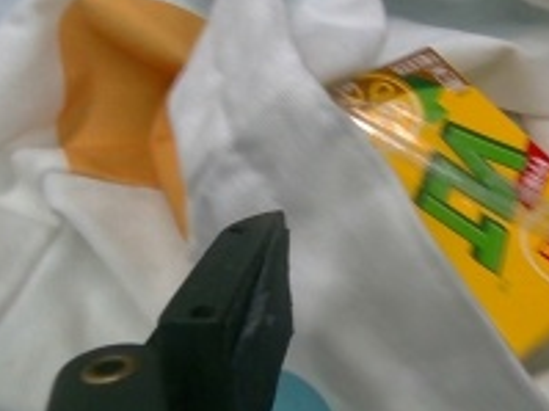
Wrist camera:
spatial distance the point at [442, 6] to the point at [169, 244] (inches): 5.6
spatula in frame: no
the carton at pixel [489, 199] z-depth (inches): 6.9
